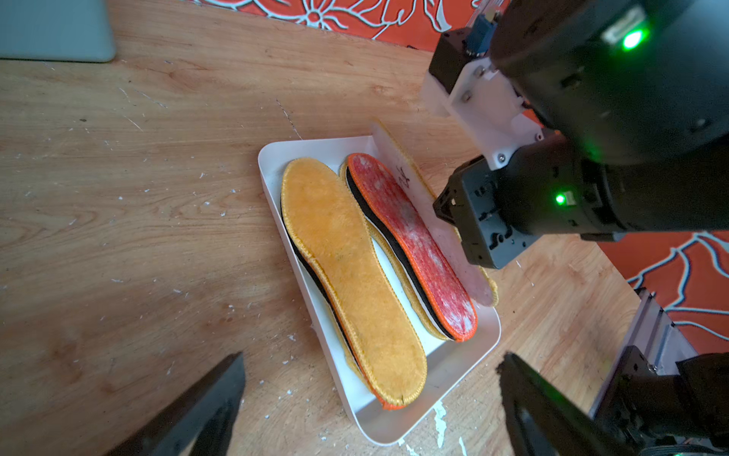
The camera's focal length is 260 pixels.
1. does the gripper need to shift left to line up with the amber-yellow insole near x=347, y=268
Yep.
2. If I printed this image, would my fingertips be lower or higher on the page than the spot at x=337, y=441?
The fingertips are higher in the image.
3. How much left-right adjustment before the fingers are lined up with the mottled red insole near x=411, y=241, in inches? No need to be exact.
Measured left/right from the fingertips, the mottled red insole near x=411, y=241 sits 2 in to the right.
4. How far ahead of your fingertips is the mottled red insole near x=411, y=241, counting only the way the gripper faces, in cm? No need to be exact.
The forward distance from the fingertips along the approach axis to the mottled red insole near x=411, y=241 is 19 cm.
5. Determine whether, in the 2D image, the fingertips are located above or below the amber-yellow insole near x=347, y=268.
In the 2D image, the fingertips are below the amber-yellow insole near x=347, y=268.
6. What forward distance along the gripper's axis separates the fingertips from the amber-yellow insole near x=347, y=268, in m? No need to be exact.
Along where the gripper points, the separation between its tips and the amber-yellow insole near x=347, y=268 is 0.13 m.
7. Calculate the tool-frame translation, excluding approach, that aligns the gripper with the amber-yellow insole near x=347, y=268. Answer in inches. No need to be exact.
In the gripper's frame, pointing the fingers straight at the amber-yellow insole near x=347, y=268 calls for a shift of 1 in to the left and 2 in down.
